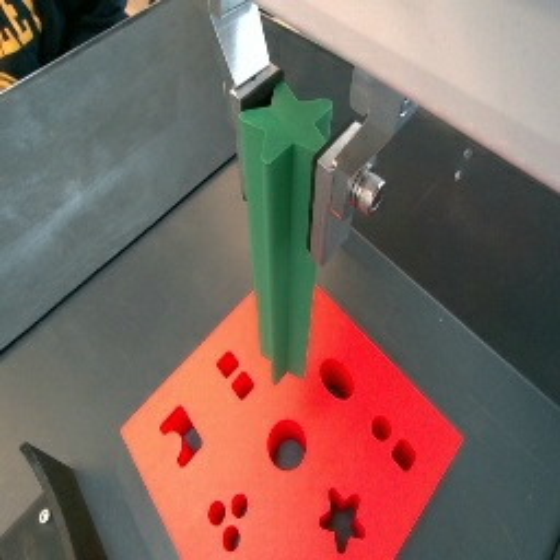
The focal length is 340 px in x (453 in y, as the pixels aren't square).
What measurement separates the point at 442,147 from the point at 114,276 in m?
0.432

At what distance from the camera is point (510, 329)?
36.0 cm

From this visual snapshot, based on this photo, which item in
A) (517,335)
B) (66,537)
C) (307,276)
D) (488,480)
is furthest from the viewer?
(517,335)

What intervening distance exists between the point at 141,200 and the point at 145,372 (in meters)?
0.205

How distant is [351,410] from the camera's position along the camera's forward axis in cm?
32.2

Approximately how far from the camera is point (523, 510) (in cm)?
31.5

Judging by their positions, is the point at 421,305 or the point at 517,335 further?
the point at 421,305

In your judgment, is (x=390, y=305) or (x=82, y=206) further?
(x=82, y=206)

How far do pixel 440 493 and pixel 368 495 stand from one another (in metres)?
0.092

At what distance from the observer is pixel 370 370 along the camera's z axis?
13.29 inches

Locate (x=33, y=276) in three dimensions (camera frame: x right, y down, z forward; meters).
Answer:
(-0.323, -0.003, 0.455)

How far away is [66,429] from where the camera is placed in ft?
1.277

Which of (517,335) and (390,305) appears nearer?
(517,335)

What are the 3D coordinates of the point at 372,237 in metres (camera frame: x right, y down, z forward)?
(0.134, -0.043, 0.462)

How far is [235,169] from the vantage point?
22.08 inches

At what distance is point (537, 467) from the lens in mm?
331

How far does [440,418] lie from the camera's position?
1.020ft

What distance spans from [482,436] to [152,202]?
482mm

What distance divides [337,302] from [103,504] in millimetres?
310

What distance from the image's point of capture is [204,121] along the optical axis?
1.801 ft

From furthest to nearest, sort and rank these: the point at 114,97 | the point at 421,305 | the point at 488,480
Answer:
1. the point at 114,97
2. the point at 421,305
3. the point at 488,480

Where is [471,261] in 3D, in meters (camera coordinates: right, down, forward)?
(0.212, -0.015, 0.364)

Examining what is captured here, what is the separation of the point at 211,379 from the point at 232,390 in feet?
0.082
